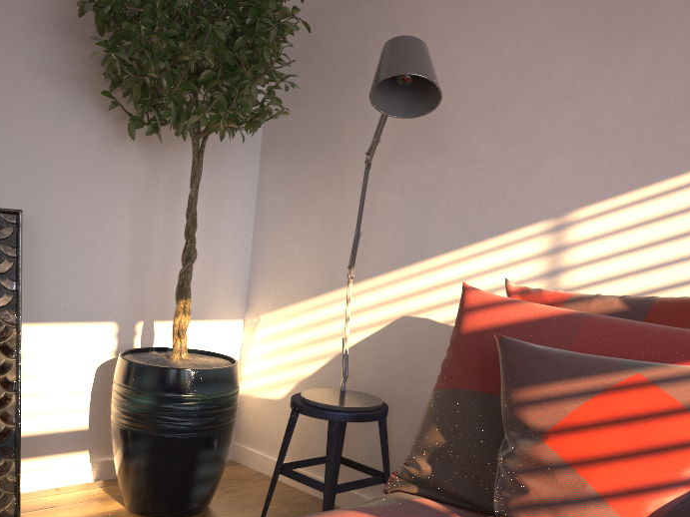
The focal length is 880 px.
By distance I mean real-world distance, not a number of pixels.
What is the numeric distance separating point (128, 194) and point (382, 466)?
1388mm

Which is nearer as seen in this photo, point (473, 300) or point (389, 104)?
point (473, 300)

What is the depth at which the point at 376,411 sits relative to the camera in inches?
114

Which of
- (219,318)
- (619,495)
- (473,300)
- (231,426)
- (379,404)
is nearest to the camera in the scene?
(619,495)

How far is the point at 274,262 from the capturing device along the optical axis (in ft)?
12.1

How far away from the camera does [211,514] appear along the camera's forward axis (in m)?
3.15

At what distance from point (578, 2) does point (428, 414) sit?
1.39m

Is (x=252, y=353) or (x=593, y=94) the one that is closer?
(x=593, y=94)

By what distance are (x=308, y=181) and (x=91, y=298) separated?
37.0 inches

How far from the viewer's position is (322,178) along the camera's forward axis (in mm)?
3505

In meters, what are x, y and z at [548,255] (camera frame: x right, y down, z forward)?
(0.64, -0.01, 2.74)

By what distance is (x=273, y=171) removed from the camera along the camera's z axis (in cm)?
372

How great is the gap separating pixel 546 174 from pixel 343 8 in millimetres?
1167

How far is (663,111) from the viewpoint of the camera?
8.16 feet

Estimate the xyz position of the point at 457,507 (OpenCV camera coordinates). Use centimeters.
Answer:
(26, 56, 196)

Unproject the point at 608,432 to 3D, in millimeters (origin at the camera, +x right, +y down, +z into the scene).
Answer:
(521, 344, 1701)

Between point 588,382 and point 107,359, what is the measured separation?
6.96 feet

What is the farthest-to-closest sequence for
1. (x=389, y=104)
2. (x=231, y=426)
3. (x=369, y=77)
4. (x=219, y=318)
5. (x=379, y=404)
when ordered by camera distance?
1. (x=219, y=318)
2. (x=369, y=77)
3. (x=231, y=426)
4. (x=379, y=404)
5. (x=389, y=104)

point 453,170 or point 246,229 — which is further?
point 246,229

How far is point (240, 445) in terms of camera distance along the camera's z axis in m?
3.80

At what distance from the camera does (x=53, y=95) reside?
315 centimetres

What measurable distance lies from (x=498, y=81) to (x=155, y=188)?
1.38 metres

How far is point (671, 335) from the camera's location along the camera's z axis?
1.99m
